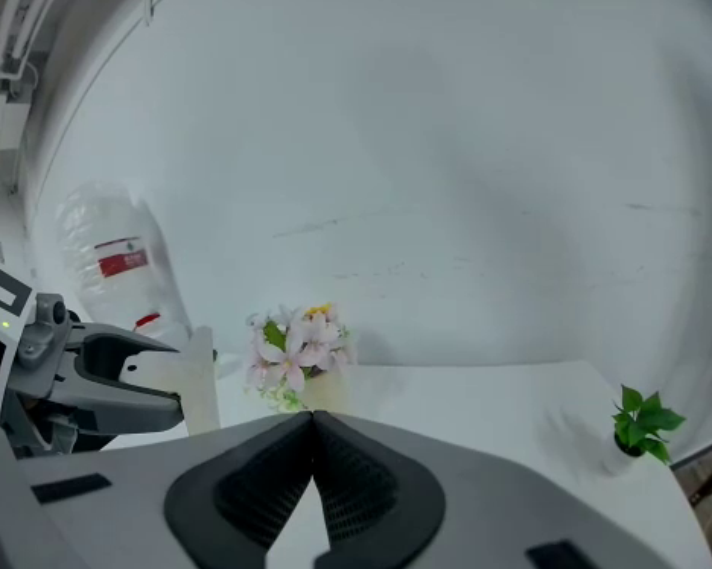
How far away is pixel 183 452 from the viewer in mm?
48

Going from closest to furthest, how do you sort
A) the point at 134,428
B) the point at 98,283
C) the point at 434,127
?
the point at 134,428
the point at 434,127
the point at 98,283

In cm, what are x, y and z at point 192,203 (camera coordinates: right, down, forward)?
(-45.2, -24.1, 53.3)

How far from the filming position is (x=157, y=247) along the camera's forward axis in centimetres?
60.3

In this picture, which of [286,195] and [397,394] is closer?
[397,394]

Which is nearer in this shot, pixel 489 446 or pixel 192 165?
pixel 489 446

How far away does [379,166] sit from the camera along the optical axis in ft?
1.387

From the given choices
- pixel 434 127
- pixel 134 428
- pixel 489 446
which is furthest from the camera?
pixel 434 127

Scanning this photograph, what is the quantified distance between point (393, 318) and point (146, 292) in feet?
2.496

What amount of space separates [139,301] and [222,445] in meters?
0.797

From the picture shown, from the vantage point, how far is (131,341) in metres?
0.145

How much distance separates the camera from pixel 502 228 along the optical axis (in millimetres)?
401

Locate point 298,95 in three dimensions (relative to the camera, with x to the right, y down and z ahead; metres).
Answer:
(-0.105, -0.409, 0.408)

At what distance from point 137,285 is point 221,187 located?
42.7cm

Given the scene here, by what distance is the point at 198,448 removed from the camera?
53 mm

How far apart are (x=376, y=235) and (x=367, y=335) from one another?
0.220m

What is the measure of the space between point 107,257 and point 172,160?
0.354 metres

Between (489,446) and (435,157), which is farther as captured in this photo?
(435,157)

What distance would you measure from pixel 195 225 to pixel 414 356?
0.675m

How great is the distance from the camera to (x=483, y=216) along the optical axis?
1.330 ft

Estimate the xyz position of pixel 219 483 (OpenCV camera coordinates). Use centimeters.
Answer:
(-3.2, 5.0, 3.9)

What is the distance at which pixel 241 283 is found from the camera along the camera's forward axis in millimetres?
560

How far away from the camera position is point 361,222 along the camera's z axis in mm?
458
